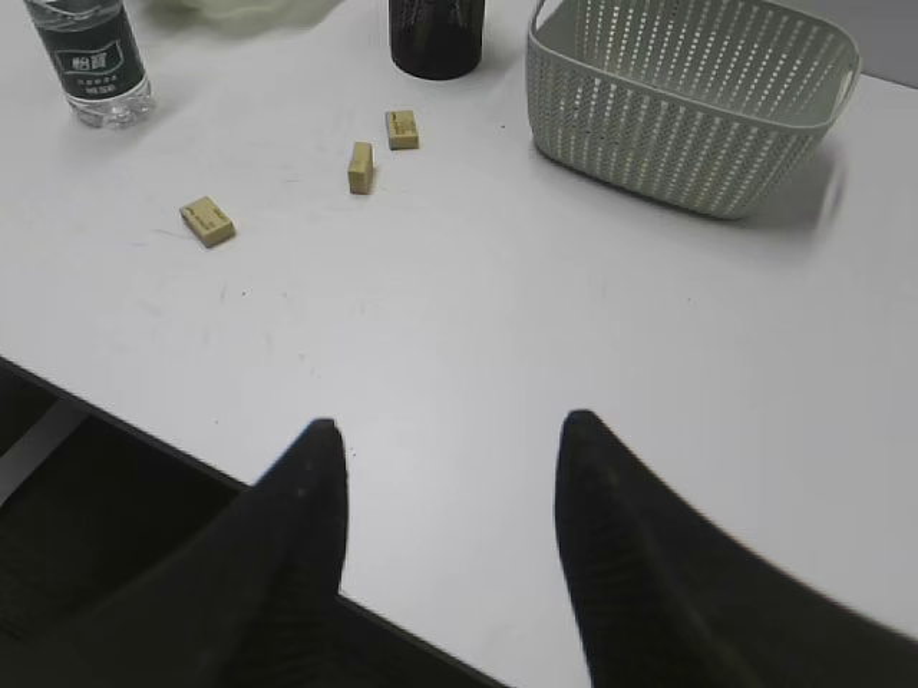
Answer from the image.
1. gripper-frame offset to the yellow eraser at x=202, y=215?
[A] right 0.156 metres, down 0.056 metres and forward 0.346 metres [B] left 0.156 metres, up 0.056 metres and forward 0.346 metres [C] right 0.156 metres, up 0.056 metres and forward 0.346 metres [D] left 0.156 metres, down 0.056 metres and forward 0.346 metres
D
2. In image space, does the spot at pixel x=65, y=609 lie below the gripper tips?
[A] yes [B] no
A
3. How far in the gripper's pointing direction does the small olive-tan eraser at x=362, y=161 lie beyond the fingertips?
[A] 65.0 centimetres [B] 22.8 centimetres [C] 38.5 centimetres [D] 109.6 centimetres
C
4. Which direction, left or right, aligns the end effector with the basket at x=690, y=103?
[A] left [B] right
B
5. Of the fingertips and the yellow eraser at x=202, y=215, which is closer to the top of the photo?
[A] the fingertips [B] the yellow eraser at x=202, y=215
B
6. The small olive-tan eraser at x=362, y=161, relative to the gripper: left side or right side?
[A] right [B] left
B
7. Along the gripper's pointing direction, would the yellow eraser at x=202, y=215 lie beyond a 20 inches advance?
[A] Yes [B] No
B
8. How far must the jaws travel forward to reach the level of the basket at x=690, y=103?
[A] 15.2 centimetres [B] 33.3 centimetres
B
